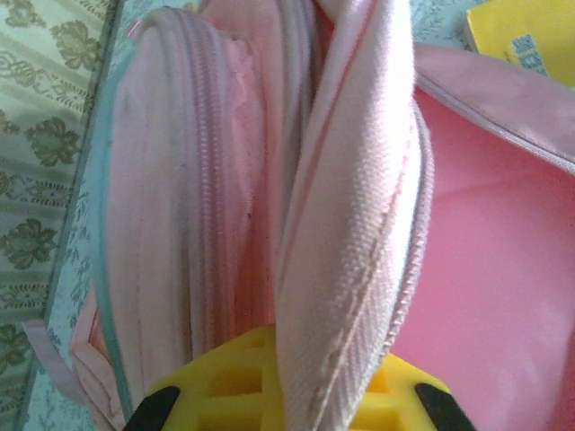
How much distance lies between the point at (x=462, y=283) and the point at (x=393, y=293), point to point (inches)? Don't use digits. Eight inches
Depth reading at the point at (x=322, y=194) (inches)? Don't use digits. Three inches
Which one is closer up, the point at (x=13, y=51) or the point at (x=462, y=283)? The point at (x=462, y=283)
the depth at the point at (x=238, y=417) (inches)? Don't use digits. Two inches
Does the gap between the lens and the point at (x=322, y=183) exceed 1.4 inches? Yes
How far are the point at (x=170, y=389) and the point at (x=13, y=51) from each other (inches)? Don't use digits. Twenty-one inches
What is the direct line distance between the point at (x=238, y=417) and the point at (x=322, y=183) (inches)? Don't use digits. Two inches
